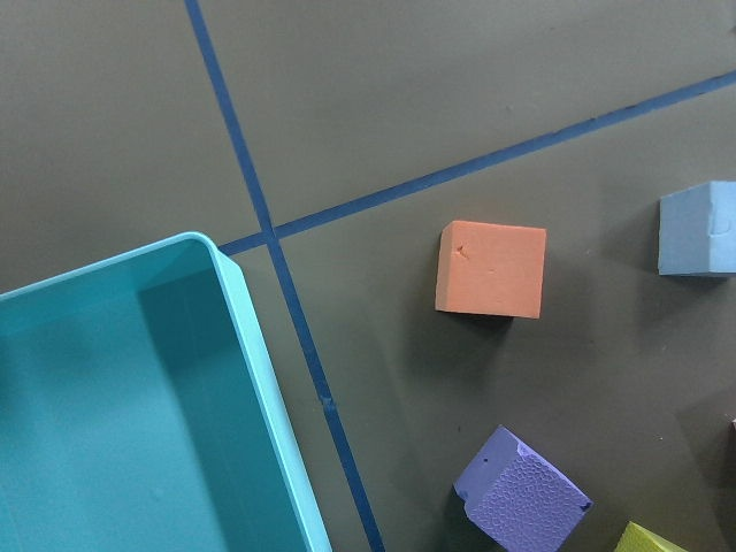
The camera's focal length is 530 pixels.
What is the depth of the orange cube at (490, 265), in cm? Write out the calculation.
Physical size: about 5.8 cm
Edge pixels: (487, 313), (494, 225)
Apparent size = sqrt((494 - 487)^2 + (313 - 225)^2) = 88 px
Depth = focal length * physical size / apparent size = 530 * 5.8 / 88 = 34.9 cm
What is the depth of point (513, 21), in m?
0.417
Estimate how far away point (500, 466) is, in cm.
35.8
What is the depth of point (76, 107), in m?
0.408
